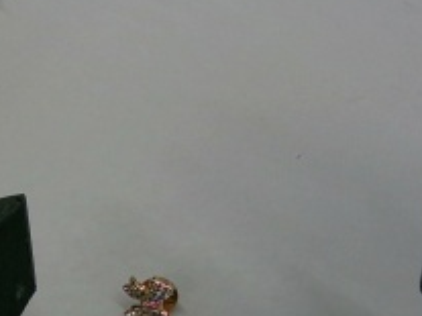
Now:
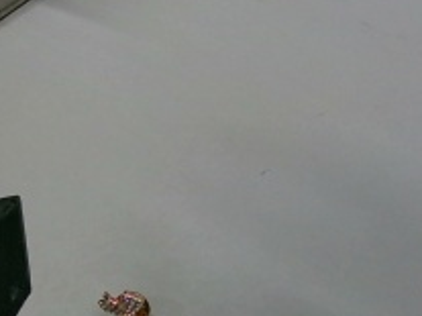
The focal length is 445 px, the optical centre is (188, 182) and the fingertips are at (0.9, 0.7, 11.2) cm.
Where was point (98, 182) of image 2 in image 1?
[121, 157]
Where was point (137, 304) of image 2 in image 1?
[166, 292]
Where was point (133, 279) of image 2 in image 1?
[159, 263]
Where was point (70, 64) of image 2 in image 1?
[92, 29]
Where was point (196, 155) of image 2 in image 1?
[223, 135]
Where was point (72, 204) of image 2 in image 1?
[92, 180]
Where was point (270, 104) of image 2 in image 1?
[300, 85]
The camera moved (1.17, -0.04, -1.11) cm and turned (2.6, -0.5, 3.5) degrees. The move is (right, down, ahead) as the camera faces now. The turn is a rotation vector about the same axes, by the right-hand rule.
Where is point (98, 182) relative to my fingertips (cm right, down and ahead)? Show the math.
In image 1: (121, 157)
Lens distortion: small
Without the rotation = (121, 157) rotated by (-2.6, 0.5, -3.5) degrees = (124, 181)
Disparity in x = 124 - 98 = 26 px
Pixels from centre = 124 - 188 = -64 px
Depth = (focal length * move right - pixels from centre * move ahead) / disparity = (445 * 1.17 - (-64) * (-1.11)) / 26 = (520.65 - 71.04) / 26 = 449.61 / 26 = 17.3 cm
Right of the camera = (x - centre x) * depth / focal length = (98 - 188) * 17.3 / 445 = -3.5 cm
Down from the camera = (y - centre y) * depth / focal length = (182 - 182) * 17.3 / 445 = 0.0 cm
Offset = (right, down, depth) - fingertips = (-3.5, 0.0, 17.3) - (0.9, 0.7, 11.2) = (-4.4, -0.7, 6.1) cm
Would closing now pinch that exact spot? no
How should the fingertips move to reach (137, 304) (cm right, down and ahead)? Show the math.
In image 1: (166, 292)
Lens distortion: small
Without the rotation = (166, 292) rotated by (-2.6, 0.5, -3.5) degrees = (177, 315)
Disparity in x = 177 - 137 = 40 px
Pixels from centre = 177 - 188 = -11 px
Depth = (focal length * move right - pixels from centre * move ahead) / disparity = (445 * 1.17 - (-11) * (-1.11)) / 40 = (520.65 - 12.21) / 40 = 508.44 / 40 = 12.7 cm
Right of the camera = (x - centre x) * depth / focal length = (137 - 188) * 12.7 / 445 = -1.5 cm
Down from the camera = (y - centre y) * depth / focal length = (304 - 182) * 12.7 / 445 = 3.5 cm
Offset = (right, down, depth) - fingertips = (-1.5, 3.5, 12.7) - (0.9, 0.7, 11.2) = (-2.4, 2.8, 1.5) cm
Would closing now pinch that exact spot? no
